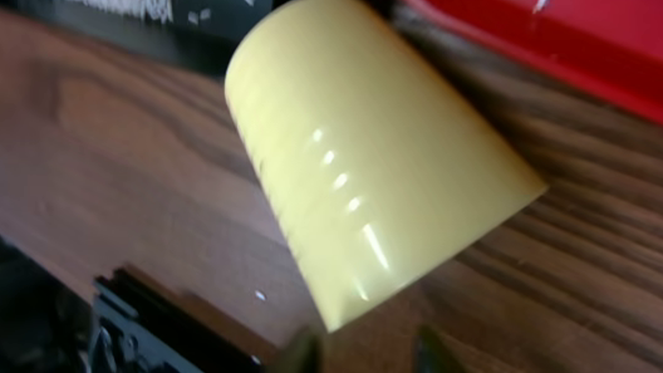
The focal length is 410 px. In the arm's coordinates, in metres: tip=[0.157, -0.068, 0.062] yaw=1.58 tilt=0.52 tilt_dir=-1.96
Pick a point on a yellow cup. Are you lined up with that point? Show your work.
Yellow cup: at (392, 176)
Spot straight below the gripper: (456, 244)
Offset right in the picture ≈ 0.000 m
Offset up in the picture ≈ 0.038 m
Picture right, in the arm's axes = (cos(yaw), sin(yaw)) = (cos(1.58), sin(1.58)) = (-0.009, 1.000)
Picture up, in the arm's axes = (-sin(yaw), cos(yaw)) = (-1.000, -0.009)
Move = offset right × picture right + offset up × picture up = 0.000 × (-0.009, 1.000) + 0.038 × (-1.000, -0.009) = (-0.038, 0.000) m
New position = tip + move = (0.157, -0.068) + (-0.038, 0.000) = (0.119, -0.068) m
Distance to move = √((-0.038)² + 0.000²) = 0.038 m
Lined up (within 0.02 m)? 0.038 ≥ 0.02, so no
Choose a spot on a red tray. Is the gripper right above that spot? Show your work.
Red tray: at (654, 38)
Spot straight below the gripper: (456, 244)
Offset right in the picture ≈ 0.053 m
Offset up in the picture ≈ 0.073 m
Picture right, in the arm's axes = (cos(yaw), sin(yaw)) = (cos(1.58), sin(1.58)) = (-0.009, 1.000)
Picture up, in the arm's axes = (-sin(yaw), cos(yaw)) = (-1.000, -0.009)
Move = offset right × picture right + offset up × picture up = 0.053 × (-0.009, 1.000) + 0.073 × (-1.000, -0.009) = (-0.073, 0.052) m
New position = tip + move = (0.157, -0.068) + (-0.073, 0.052) = (0.084, -0.016) m
Distance to move = √((-0.073)² + 0.052²) = 0.090 m
Lined up (within 0.02 m)? 0.090 ≥ 0.02, so no
